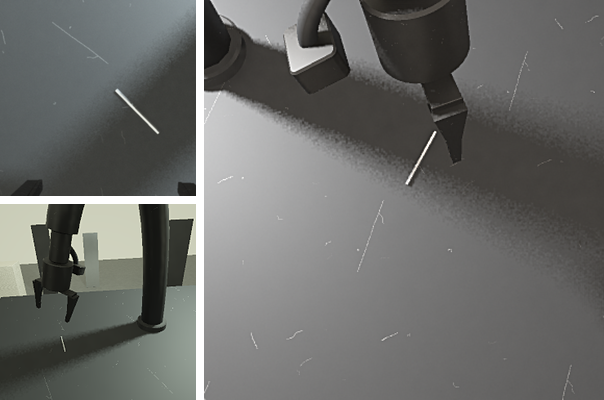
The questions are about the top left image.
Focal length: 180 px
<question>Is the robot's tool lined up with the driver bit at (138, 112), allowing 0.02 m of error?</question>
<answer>No.</answer>
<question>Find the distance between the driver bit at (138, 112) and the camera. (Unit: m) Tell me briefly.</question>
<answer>Looks like 0.197 m.</answer>
